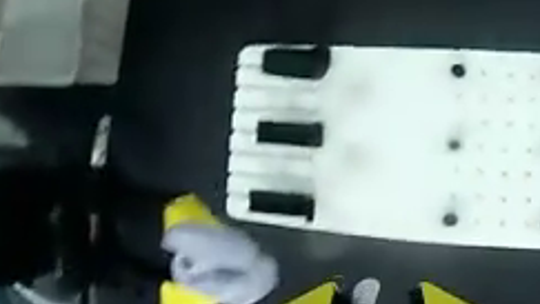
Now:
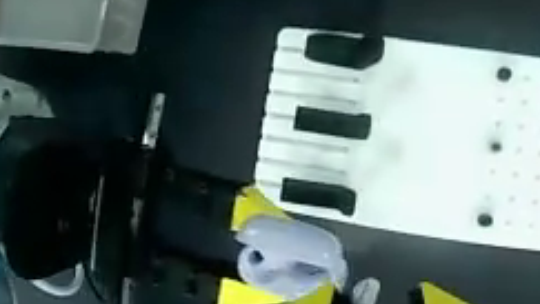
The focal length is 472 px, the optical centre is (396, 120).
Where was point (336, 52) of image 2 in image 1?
[292, 64]
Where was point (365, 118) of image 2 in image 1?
[318, 126]
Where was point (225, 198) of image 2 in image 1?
[160, 208]
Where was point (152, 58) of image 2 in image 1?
[129, 86]
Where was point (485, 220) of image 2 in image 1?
[451, 220]
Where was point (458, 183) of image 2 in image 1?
[421, 183]
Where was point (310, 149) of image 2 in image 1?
[275, 160]
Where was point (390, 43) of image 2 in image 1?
[340, 51]
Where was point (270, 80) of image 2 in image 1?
[234, 98]
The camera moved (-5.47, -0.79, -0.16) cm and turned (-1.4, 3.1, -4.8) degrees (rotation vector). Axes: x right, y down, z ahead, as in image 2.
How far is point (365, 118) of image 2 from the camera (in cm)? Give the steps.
In image 1: (318, 126)
Lens distortion: small
With the camera's turn undone = (318, 126) rotated by (1.4, -3.1, 4.8) degrees = (292, 107)
Shift in x = 292 - 365 = -73 px
Pixels from centre = 292 - 396 = -104 px
Depth = (focal length * move right - pixels from centre * move ahead) / shift = (472 * (-5.47) - (-104) * (-0.16)) / (-73) = (-2581.84 - 16.64) / (-73) = -2598.48 / (-73) = 35.6 cm
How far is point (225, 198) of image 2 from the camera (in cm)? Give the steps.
In image 1: (160, 208)
Lens distortion: too large to triangulate
Depth ≈ 21.5 cm
